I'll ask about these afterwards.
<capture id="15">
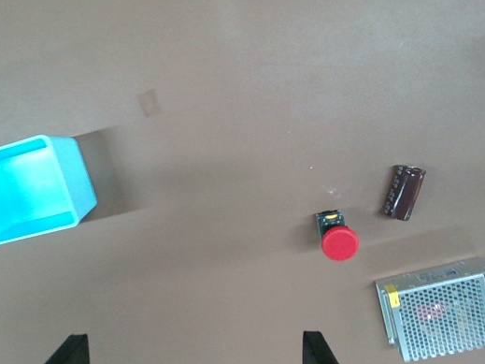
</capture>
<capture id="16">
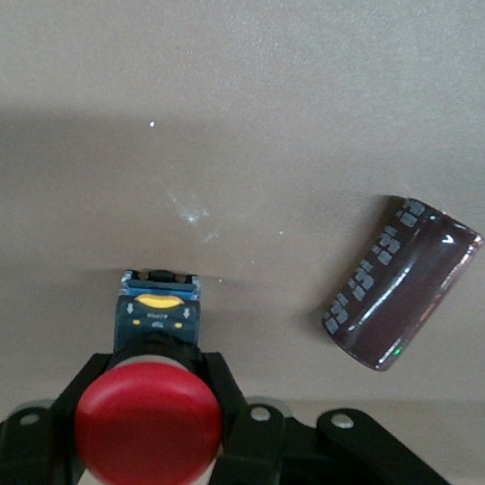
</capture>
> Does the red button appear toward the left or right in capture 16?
left
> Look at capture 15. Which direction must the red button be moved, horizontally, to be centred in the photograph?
left
